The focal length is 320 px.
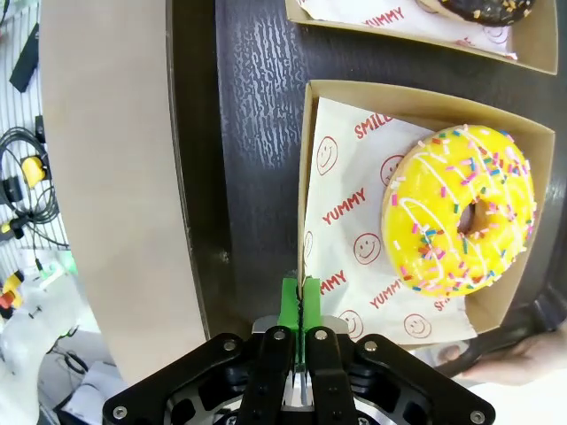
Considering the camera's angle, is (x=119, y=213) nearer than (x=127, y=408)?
No

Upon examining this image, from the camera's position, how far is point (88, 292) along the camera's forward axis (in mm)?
492

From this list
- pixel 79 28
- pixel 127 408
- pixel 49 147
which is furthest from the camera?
pixel 49 147

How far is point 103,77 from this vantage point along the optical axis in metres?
0.365

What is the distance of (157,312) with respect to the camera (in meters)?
0.495

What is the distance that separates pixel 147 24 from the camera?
1.111 feet

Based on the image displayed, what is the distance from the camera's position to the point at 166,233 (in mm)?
441

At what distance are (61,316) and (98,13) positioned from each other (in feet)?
1.993

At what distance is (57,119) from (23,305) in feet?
1.372

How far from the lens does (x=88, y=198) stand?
0.429 m

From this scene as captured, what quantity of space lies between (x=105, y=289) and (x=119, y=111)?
297 mm

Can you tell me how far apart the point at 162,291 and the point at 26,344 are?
34.0 centimetres

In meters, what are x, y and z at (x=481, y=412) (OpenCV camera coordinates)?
(0.055, 0.054, 0.066)

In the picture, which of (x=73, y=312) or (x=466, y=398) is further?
(x=73, y=312)

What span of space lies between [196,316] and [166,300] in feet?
0.176

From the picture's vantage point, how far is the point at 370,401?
9.9 cm

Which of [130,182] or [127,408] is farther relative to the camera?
[130,182]

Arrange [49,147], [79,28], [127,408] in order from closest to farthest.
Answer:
1. [127,408]
2. [79,28]
3. [49,147]

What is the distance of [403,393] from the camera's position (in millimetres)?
86

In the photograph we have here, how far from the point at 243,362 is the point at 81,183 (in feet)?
1.459

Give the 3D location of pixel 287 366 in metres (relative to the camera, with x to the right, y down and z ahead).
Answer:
(0.001, 0.045, 0.092)

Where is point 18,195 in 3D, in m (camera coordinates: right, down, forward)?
(-0.633, -0.055, 0.583)

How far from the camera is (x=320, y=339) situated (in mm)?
104
